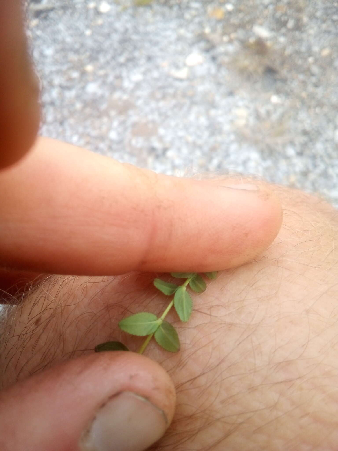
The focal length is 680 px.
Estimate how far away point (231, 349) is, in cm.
11.8
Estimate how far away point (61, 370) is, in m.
0.114
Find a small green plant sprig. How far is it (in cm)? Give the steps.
Position in the image: (160, 324)
Endpoints: (95, 352), (214, 271)
Span in the image = sqrt((214 - 95)^2 + (352 - 271)^2) = 144 px
Actual span: about 2.5 cm
Distance from the camera = focal length * actual span / span in the image = 680 * 2.5 / 144 = 11.8 cm
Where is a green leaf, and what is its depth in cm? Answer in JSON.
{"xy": [140, 324], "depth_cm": 11.7}
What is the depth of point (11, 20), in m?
0.082
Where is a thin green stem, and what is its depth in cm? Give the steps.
Position in the image: (162, 318)
Endpoints: (138, 353), (190, 277)
Span in the image = sqrt((190 - 138)^2 + (353 - 277)^2) = 92 px
Actual span: about 1.6 cm
Distance from the camera = focal length * actual span / span in the image = 680 * 1.6 / 92 = 11.8 cm
